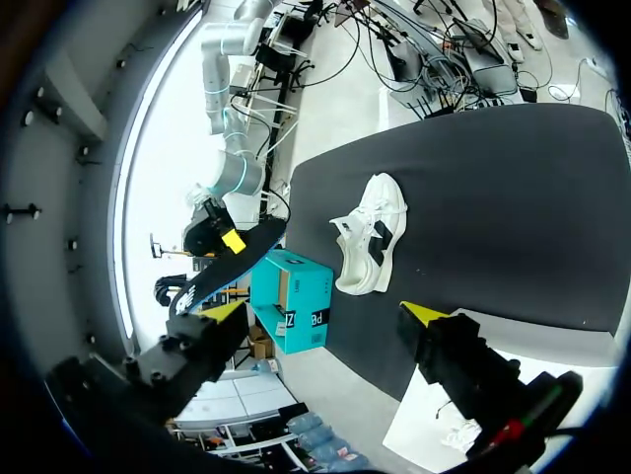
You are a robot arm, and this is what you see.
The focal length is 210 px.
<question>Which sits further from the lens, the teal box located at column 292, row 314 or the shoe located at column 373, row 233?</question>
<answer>the teal box</answer>
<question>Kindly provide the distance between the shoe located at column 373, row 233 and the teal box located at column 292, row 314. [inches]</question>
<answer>13.5 in</answer>
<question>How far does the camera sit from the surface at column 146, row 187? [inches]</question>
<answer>90.6 in</answer>
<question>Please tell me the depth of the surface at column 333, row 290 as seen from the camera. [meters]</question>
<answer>0.650 m</answer>
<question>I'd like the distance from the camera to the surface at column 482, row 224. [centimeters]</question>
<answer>29.5 cm</answer>
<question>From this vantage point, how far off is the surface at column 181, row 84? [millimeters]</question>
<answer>2287 mm</answer>
